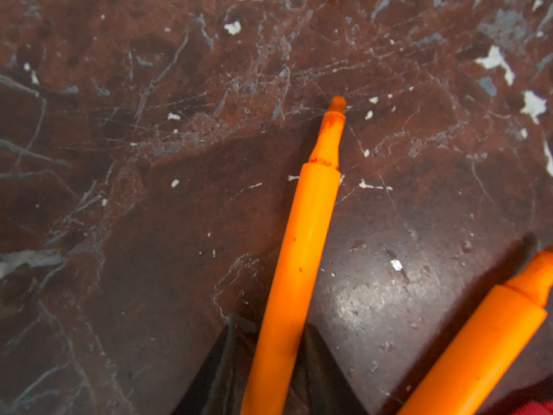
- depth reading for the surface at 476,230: 9.9 centimeters
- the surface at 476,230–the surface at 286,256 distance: 8.1 centimeters
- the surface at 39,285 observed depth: 9.6 centimeters
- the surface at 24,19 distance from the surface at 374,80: 14.8 centimeters
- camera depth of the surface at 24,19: 9.4 centimeters
